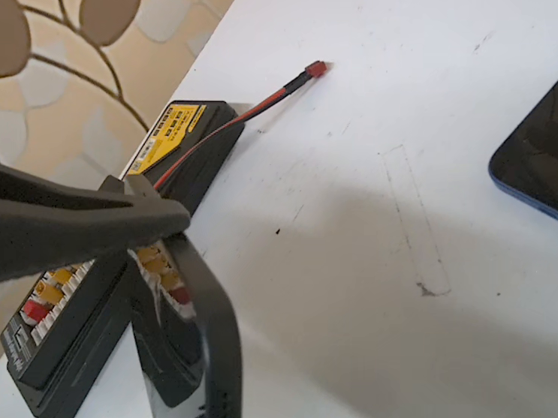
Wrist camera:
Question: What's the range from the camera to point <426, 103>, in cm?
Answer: 28.7

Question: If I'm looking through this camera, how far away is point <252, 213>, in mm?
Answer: 326

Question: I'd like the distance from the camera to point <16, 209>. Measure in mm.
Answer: 104

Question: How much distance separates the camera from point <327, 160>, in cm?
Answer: 31.0

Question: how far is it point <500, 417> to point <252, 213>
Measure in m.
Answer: 0.180

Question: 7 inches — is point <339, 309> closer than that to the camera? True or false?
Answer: false

